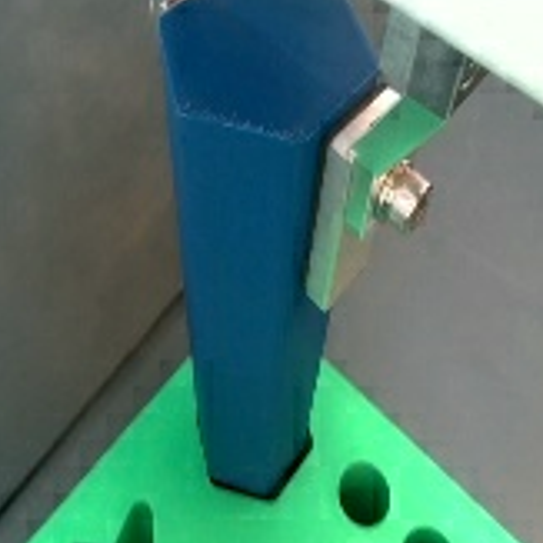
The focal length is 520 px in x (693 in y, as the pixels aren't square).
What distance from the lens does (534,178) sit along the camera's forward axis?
388 millimetres

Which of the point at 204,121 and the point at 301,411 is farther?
the point at 301,411

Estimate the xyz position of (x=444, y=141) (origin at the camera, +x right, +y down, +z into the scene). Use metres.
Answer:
(0.130, -0.073, 0.408)

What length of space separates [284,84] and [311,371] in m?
0.088

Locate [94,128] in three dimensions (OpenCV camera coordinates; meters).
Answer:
(-0.102, -0.062, 0.298)

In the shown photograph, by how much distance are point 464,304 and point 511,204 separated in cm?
8.0

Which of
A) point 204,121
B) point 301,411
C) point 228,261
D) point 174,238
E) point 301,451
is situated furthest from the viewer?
point 174,238

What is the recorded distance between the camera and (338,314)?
329mm

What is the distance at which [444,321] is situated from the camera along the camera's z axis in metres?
0.327

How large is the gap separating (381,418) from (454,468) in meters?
0.069

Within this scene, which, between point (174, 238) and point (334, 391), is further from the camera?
point (174, 238)

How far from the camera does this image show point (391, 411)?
29.7cm

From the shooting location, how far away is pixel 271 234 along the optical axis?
0.453 ft

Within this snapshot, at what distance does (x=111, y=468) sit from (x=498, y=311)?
24.0cm

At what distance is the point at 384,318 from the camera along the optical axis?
0.328m

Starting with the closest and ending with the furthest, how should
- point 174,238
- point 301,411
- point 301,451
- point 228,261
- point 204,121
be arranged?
point 204,121 < point 228,261 < point 301,411 < point 301,451 < point 174,238

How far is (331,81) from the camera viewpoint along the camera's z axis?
12.7cm

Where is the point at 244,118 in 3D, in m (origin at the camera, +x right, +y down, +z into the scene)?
(-0.006, -0.026, 0.121)

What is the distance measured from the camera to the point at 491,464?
28.2 centimetres

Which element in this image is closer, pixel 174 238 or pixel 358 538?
pixel 358 538

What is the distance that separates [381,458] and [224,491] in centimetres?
6.9

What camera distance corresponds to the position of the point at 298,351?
0.172m

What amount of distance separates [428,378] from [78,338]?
0.202 meters
